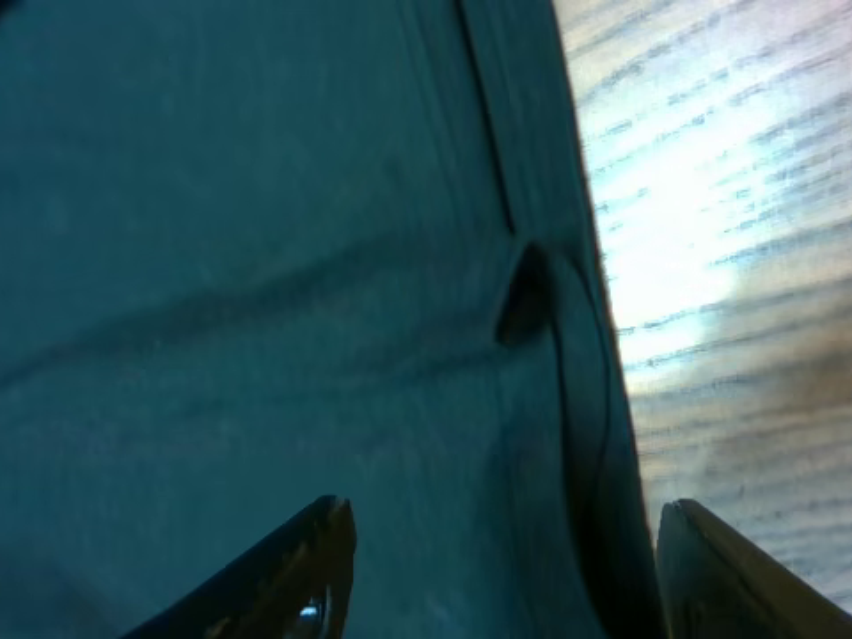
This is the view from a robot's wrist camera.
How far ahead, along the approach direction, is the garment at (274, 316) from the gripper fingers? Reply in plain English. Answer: 9.8 centimetres in the pointing direction.
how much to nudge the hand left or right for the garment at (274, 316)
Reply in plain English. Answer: About 7.5 centimetres left, I think.
